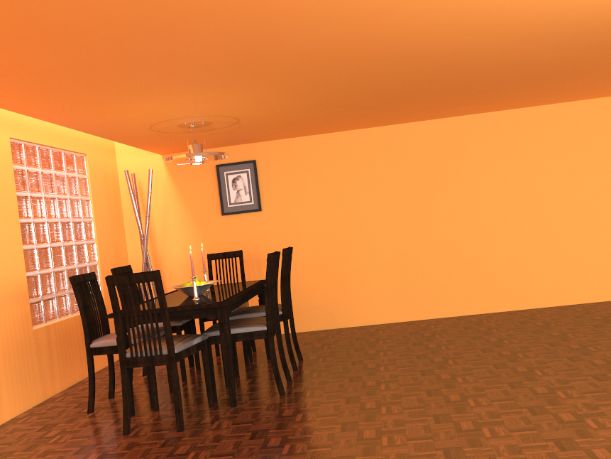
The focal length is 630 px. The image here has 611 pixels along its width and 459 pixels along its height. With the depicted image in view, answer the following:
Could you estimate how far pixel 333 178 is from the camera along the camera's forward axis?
552 cm

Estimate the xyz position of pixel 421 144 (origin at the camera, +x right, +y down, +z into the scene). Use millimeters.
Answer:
(1003, -735, 5434)

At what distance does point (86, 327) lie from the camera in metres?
3.68

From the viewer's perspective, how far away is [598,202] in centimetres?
528

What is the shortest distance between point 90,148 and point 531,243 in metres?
3.79

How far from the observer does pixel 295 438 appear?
9.16 feet

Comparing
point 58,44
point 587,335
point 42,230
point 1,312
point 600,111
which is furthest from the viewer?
point 600,111

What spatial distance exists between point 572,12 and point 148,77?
6.33 feet

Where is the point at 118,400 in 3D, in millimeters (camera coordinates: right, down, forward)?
(-1152, 1050, 3895)

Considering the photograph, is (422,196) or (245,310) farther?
(422,196)

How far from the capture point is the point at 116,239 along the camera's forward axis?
5548mm

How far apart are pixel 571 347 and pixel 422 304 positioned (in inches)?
68.2

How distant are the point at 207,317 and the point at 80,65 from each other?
145cm

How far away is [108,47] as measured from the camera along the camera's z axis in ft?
8.13

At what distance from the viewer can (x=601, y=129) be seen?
526 centimetres

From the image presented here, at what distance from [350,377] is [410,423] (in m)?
0.97

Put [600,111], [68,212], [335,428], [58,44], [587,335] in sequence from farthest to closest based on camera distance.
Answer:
[600,111] > [68,212] > [587,335] > [335,428] > [58,44]

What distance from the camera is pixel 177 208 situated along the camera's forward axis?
569cm

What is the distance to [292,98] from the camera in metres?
3.85

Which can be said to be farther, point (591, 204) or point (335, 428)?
point (591, 204)

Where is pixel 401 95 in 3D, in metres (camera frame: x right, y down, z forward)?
(0.64, -0.89, 4.16)

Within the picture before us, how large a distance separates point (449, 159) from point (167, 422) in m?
3.30
